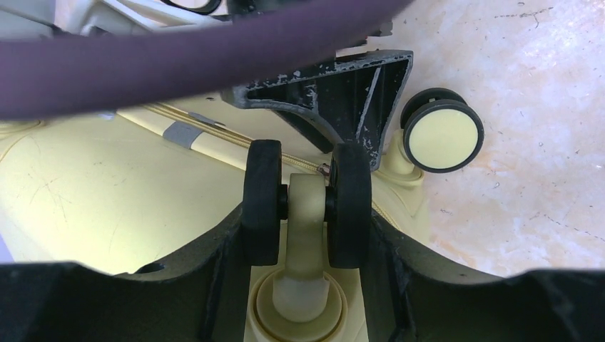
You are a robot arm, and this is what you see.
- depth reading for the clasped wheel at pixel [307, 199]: 12.4 cm
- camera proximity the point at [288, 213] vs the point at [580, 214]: the point at [288, 213]
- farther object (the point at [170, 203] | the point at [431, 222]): the point at [431, 222]
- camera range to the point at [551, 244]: 25.8 cm
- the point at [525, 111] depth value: 23.1 cm
